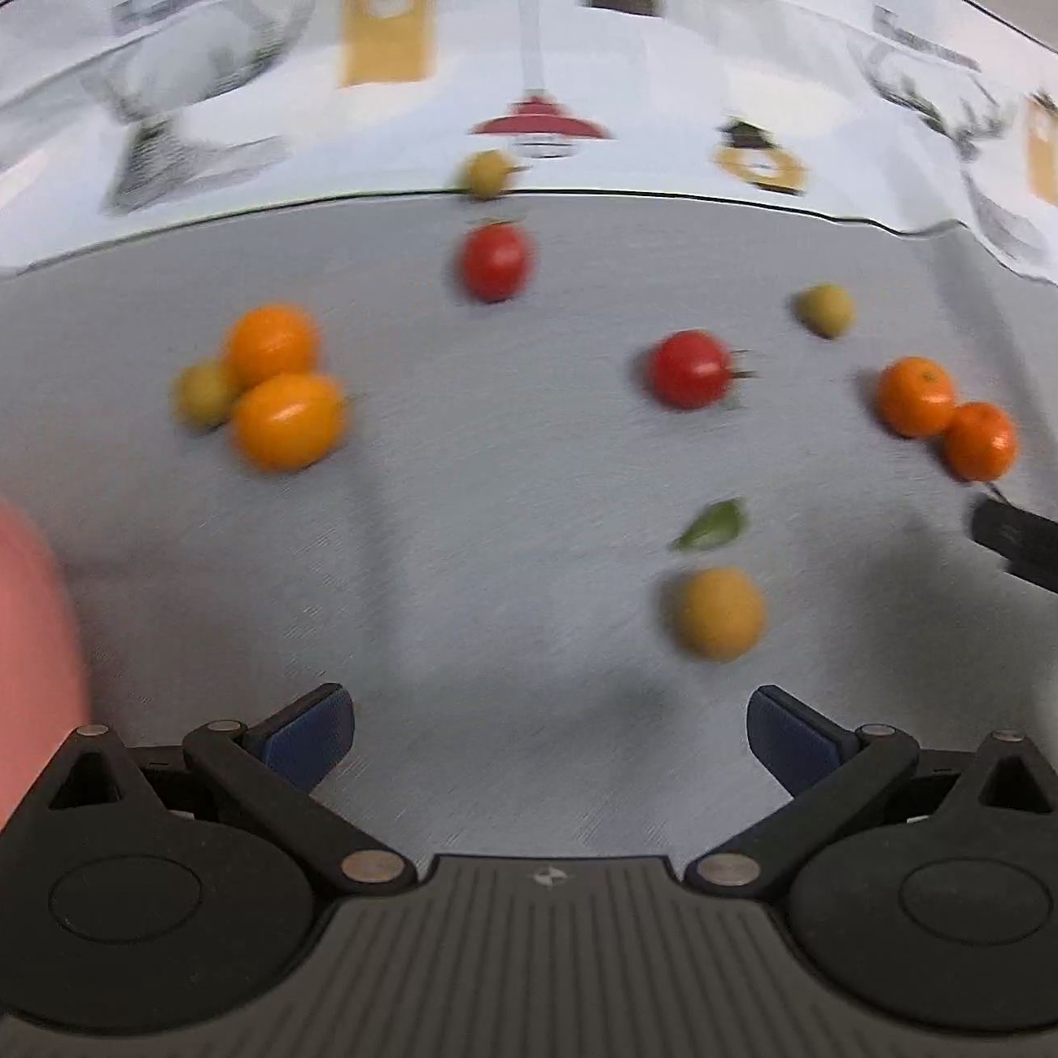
The brown-yellow fruit at (717,608) is roughly three centimetres across.
